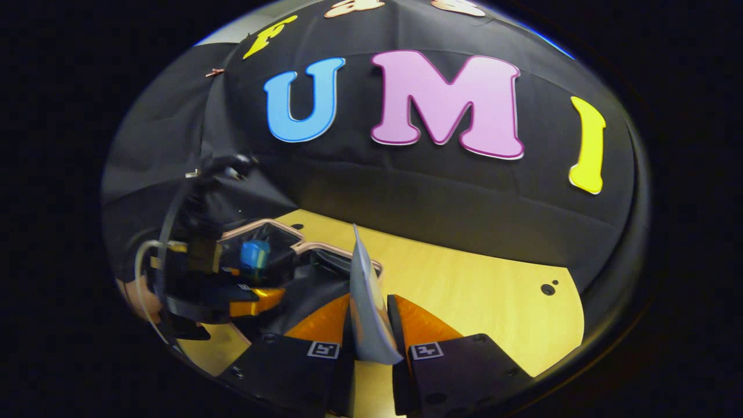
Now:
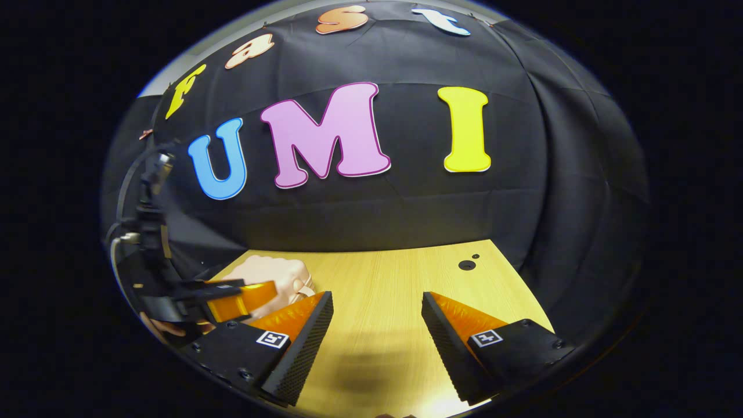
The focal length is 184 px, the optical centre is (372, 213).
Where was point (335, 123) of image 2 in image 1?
[469, 88]
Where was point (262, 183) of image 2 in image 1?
[351, 132]
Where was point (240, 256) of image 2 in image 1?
[286, 214]
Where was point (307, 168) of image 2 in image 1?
[422, 126]
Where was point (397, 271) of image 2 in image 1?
[480, 280]
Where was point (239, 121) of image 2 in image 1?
[341, 60]
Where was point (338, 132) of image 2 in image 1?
[472, 98]
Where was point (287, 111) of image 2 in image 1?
[409, 59]
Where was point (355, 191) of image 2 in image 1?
[470, 171]
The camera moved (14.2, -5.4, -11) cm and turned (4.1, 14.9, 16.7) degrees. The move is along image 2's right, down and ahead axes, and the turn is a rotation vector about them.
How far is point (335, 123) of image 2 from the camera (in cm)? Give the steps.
Match in image 1: (469, 88)
Lens distortion: too large to triangulate
Depth by eye ≈ 43.8 cm
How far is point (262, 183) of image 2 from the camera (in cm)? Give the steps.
Match in image 1: (351, 132)
Lens distortion: too large to triangulate
Depth by eye ≈ 52.0 cm
